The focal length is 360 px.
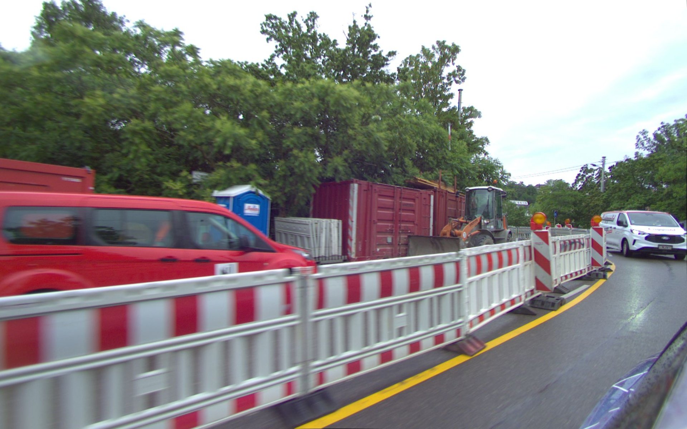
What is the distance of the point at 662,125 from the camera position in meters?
40.0

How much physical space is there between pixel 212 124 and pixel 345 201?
13.9 ft

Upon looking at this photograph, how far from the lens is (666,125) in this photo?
39775mm

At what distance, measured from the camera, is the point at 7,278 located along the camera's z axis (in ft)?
12.4

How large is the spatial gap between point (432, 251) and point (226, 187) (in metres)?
6.72

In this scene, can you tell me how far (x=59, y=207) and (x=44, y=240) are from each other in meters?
0.42

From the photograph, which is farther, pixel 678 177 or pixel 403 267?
pixel 678 177

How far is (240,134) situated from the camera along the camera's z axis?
8.87 metres

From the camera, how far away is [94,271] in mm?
4247

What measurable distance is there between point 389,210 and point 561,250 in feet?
16.7

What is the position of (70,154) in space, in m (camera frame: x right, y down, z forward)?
(-9.46, -1.89, 12.53)

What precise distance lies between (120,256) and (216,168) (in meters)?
5.82

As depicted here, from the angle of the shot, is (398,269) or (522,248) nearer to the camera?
(522,248)

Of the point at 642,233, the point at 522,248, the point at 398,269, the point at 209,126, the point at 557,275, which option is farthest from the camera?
the point at 642,233

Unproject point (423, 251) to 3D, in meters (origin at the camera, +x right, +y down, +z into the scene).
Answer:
(2.84, 1.32, 11.97)

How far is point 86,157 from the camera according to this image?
12086 millimetres

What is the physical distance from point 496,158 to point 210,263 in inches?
661

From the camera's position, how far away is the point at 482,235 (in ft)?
37.7

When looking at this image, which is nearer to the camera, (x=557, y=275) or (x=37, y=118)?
(x=557, y=275)

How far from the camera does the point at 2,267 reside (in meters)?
3.78

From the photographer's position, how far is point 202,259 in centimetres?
490

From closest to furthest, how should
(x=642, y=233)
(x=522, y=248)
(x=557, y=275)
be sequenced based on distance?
(x=522, y=248) < (x=557, y=275) < (x=642, y=233)

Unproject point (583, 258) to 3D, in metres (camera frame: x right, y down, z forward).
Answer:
(5.84, 1.11, 8.49)
